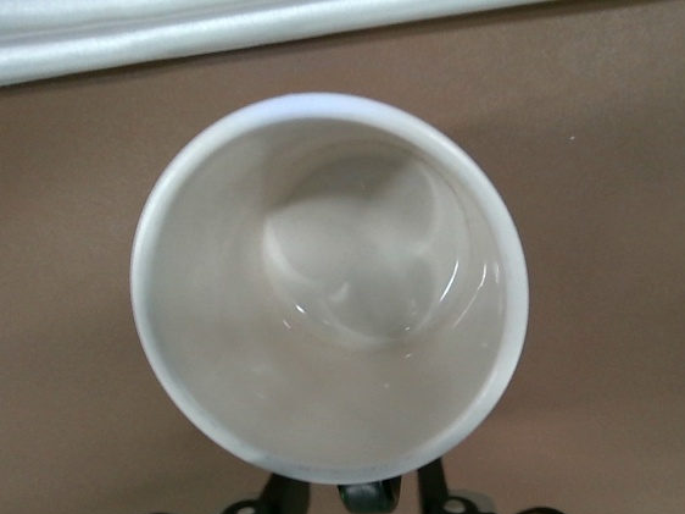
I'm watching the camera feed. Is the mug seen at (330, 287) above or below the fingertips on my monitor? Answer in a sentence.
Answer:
The mug seen at (330, 287) appears above the fingertips in the frame.
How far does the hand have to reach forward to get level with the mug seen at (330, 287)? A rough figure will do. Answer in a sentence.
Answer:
Ignoring sideways offset, the mug seen at (330, 287) is ahead of the fingertips along the gripper's pointing direction by 0.03 metres.
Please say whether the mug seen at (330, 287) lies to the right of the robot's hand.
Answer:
No.
